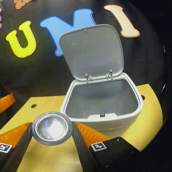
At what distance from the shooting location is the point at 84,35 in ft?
0.754

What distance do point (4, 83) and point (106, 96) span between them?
2.872ft

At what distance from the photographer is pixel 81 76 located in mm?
321

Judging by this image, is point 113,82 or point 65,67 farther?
point 65,67

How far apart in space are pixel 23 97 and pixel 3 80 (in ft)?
0.924

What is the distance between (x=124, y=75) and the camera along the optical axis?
0.302 meters

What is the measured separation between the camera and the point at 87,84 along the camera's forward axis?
0.328 meters

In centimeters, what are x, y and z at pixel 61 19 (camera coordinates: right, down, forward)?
(-9.7, -44.0, 39.4)

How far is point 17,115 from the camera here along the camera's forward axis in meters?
0.522

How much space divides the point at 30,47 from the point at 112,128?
65.8 cm

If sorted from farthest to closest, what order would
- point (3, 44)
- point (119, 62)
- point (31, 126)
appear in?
point (3, 44), point (119, 62), point (31, 126)

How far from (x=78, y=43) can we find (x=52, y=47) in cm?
33.2

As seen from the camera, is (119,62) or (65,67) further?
(65,67)

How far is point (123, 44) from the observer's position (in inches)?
19.33

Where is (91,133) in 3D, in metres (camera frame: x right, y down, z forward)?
(0.014, 0.071, 0.110)

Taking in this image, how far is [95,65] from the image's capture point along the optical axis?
29.6 centimetres

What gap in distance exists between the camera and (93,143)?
86mm
